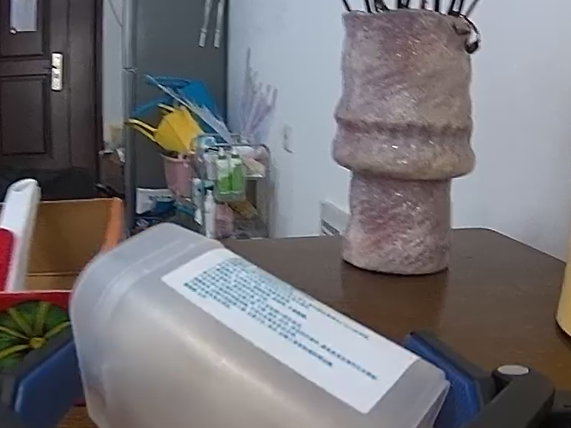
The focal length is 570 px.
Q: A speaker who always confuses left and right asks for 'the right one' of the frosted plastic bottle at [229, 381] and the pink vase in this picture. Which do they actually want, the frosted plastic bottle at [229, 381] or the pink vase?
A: the frosted plastic bottle
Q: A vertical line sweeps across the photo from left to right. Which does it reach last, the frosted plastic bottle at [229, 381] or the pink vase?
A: the pink vase
